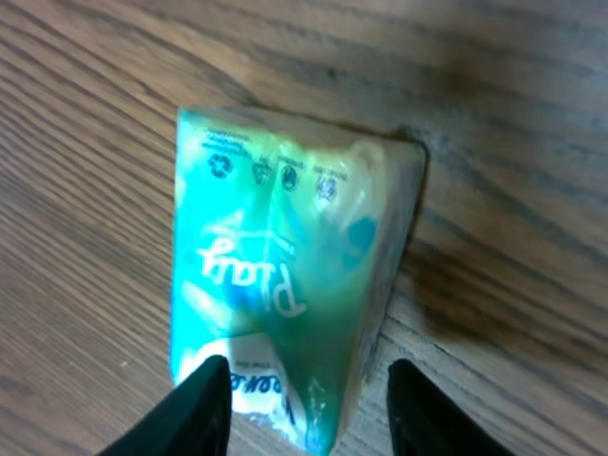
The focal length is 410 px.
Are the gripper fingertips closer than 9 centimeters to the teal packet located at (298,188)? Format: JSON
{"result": true}

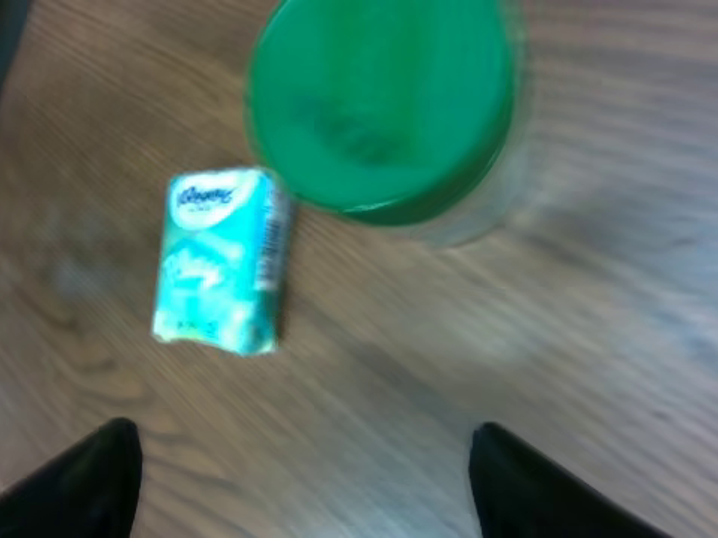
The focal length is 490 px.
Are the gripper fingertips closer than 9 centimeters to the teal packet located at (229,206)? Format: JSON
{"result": false}

